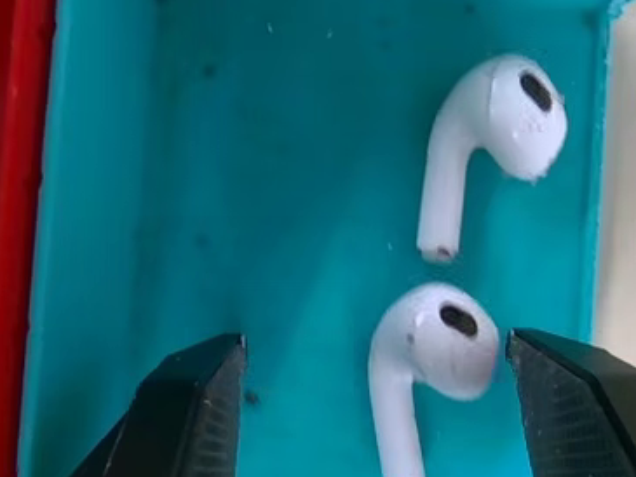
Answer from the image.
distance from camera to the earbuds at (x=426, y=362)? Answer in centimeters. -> 11.3cm
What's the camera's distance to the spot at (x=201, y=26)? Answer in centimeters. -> 13.6cm
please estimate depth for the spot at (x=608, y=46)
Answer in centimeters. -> 13.4cm
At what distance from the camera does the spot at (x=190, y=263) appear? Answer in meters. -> 0.131m
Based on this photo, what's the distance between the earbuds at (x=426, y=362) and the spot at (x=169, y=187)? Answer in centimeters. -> 5.9cm
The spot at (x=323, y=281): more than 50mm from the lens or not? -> yep
